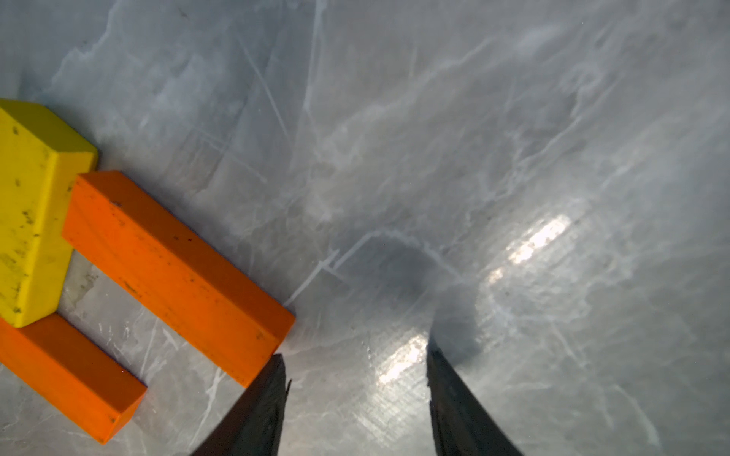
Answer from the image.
Q1. Along the approach axis, how far is the narrow yellow block at (67, 159) ahead of the jaws? (Unit: centimeters) Round it.
A1. 3 cm

Q2. In the wrist camera image, what side-to-side and up-down translation aligns the tool tip with the narrow yellow block at (67, 159)? (Unit: centimeters) Round it.
A2. 10 cm left and 7 cm up

Q3. What is the Euclidean distance from the gripper fingertips to the orange block at (120, 228)? (Unit: centimeters) Round it.
A3. 10 cm

